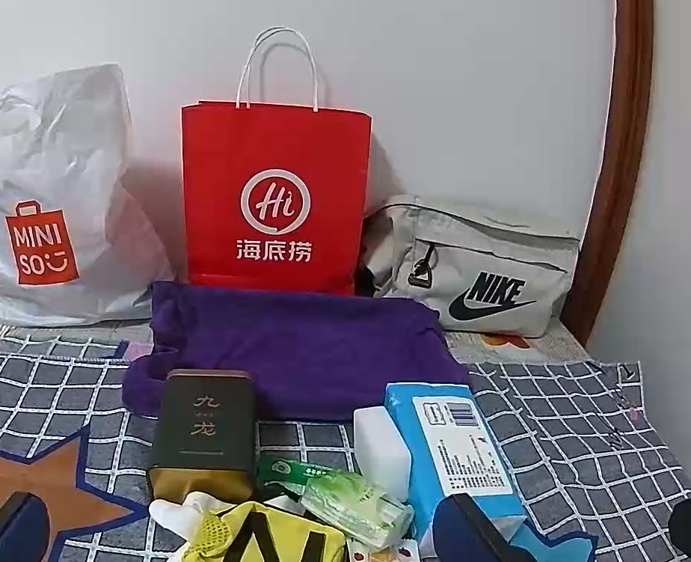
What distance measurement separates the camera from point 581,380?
0.60m

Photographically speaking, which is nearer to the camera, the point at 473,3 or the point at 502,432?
the point at 502,432

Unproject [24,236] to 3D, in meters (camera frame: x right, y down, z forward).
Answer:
(-0.355, -0.067, 0.428)

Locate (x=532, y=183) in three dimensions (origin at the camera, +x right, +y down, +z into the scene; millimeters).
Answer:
(334, -179, 754)

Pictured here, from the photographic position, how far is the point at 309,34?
1.943 ft

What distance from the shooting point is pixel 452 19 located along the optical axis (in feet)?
2.03

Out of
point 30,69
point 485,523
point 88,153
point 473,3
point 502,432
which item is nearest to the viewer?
point 485,523

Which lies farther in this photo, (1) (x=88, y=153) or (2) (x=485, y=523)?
(1) (x=88, y=153)

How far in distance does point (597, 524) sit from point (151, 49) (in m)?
0.78

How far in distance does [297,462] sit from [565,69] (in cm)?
75.4

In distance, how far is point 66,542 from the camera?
255 millimetres

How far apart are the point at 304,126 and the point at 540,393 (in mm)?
442

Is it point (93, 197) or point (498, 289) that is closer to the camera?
point (93, 197)

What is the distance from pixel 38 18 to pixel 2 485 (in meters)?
0.63

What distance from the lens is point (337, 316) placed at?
2.000 ft

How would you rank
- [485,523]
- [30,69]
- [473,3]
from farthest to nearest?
[473,3], [30,69], [485,523]

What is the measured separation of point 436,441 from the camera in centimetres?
35.9

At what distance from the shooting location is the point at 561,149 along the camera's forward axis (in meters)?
0.74

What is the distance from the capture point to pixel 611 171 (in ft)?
2.41

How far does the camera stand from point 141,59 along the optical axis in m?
0.55

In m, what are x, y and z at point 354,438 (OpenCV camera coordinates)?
(0.011, 0.150, 0.427)

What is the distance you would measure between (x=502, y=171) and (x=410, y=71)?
0.22 m

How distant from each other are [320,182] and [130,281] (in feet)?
0.86
